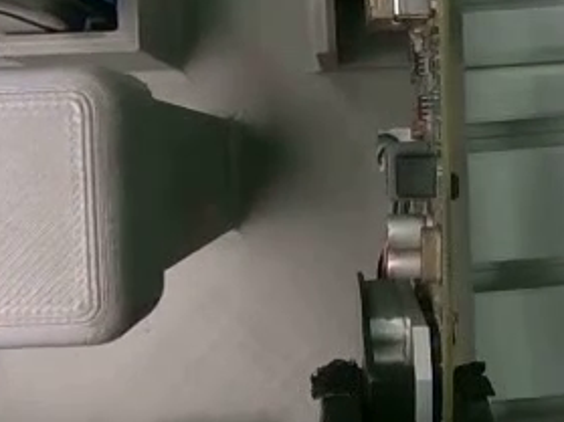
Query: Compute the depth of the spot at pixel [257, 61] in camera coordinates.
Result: about 22.0 centimetres
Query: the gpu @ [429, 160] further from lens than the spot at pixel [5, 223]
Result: yes
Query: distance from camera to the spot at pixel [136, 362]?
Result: about 22.9 centimetres
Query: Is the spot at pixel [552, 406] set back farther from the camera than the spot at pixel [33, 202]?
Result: yes
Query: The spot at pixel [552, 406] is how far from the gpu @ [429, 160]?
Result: about 11.7 centimetres
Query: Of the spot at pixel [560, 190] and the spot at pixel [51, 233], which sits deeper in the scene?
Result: the spot at pixel [560, 190]
